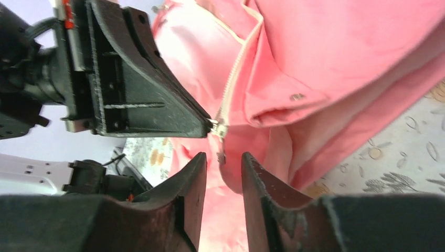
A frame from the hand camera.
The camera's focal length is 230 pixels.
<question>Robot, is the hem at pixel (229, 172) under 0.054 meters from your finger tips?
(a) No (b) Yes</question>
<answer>b</answer>
